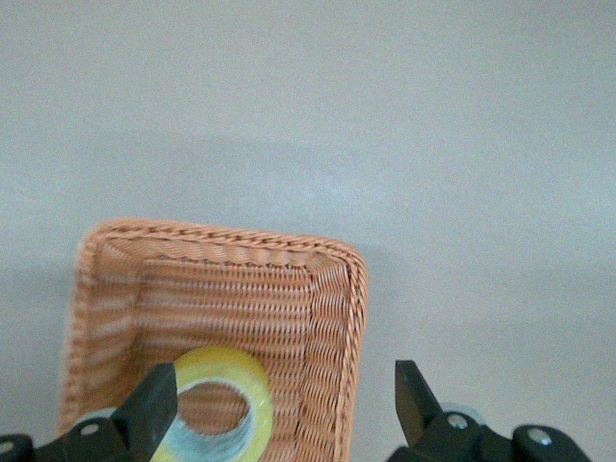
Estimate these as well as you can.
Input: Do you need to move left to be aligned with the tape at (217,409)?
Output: Yes.
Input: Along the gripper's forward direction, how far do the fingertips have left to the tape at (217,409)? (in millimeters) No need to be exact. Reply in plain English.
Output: Along the gripper's pointing direction, the tape at (217,409) lies ahead of the fingertips by 191 mm.
